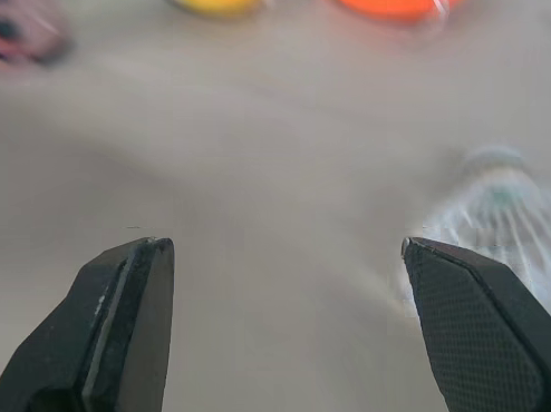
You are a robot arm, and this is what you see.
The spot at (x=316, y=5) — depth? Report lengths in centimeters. Approx. 31.5 cm.
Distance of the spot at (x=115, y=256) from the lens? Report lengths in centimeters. Approx. 7.7 cm.
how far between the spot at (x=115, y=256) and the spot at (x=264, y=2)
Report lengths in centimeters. Approx. 29.1 cm.
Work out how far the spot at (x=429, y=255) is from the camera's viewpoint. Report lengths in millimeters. Approx. 93 mm.
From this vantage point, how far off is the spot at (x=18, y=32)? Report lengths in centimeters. Approx. 24.9 cm.
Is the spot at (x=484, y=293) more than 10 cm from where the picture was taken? No.
